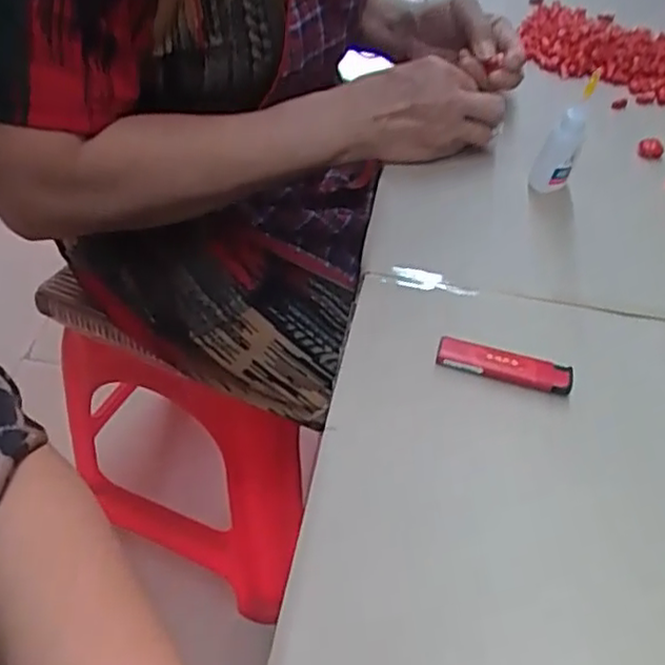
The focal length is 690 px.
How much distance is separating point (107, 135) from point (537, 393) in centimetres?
31.7

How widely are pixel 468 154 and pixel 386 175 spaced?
0.220 feet

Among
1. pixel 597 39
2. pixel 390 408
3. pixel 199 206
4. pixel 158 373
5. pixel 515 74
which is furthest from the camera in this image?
pixel 158 373

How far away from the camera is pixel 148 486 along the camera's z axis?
983 millimetres

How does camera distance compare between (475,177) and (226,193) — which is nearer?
(226,193)

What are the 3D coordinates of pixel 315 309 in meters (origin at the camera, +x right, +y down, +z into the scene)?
(-0.016, -0.021, 0.630)

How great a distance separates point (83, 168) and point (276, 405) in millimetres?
299

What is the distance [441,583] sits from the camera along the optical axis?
312 millimetres

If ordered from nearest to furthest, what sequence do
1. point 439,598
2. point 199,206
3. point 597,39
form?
point 439,598
point 199,206
point 597,39

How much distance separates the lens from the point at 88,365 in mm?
872

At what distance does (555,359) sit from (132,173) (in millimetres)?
287

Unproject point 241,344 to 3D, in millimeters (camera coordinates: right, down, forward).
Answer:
(-82, 11, 628)

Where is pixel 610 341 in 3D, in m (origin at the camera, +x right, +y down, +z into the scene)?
(0.166, 0.005, 0.414)

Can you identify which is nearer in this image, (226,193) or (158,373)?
(226,193)

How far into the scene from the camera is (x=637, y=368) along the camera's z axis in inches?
15.66

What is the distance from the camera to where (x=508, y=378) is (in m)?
0.38

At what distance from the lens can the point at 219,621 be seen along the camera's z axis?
1030mm

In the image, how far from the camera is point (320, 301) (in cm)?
63.3

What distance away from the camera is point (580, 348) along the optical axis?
0.41 m

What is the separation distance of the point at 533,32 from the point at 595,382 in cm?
45.3

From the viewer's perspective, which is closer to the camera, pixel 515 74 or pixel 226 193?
pixel 226 193

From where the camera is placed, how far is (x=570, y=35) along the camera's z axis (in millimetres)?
683

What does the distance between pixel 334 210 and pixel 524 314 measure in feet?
0.94
